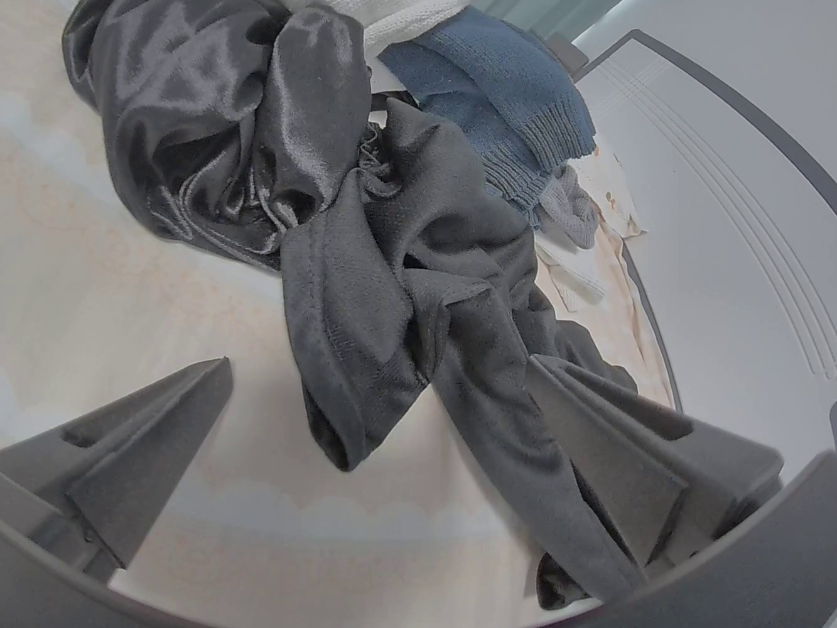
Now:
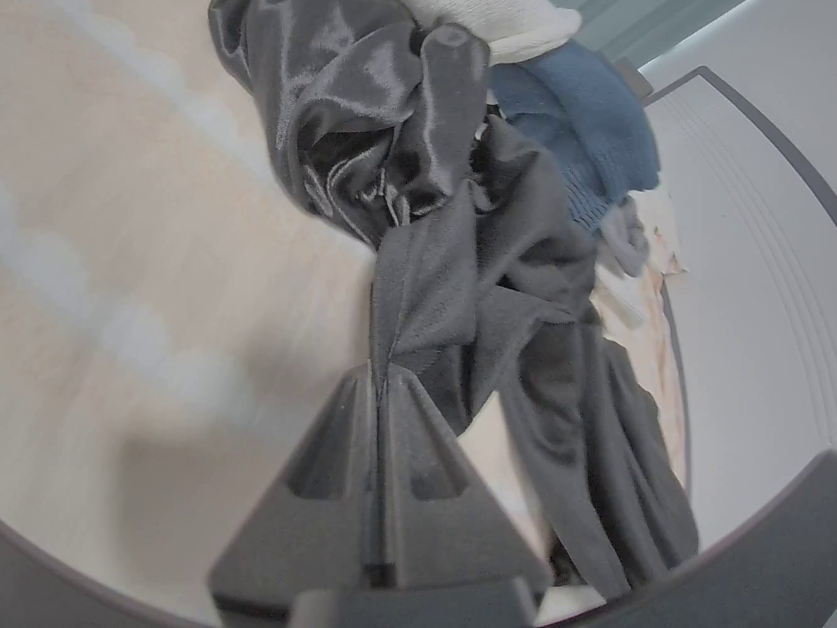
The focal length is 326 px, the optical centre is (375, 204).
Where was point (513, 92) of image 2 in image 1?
[416, 73]
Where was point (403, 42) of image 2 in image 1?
[241, 31]
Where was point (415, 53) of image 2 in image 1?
[258, 41]
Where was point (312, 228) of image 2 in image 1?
[169, 254]
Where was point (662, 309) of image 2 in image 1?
[627, 273]
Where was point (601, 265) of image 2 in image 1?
[548, 242]
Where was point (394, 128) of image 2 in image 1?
[239, 127]
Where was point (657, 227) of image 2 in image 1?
[609, 192]
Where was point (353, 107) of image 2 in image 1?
[177, 110]
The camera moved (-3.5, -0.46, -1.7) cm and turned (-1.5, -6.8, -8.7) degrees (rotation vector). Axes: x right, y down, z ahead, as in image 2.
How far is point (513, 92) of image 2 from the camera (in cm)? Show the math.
Match in image 1: (416, 73)
Lens distortion: too large to triangulate
Depth ≈ 22.7 cm
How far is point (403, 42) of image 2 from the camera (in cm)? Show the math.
Match in image 1: (241, 31)
Lens distortion: too large to triangulate
Depth ≈ 12.3 cm
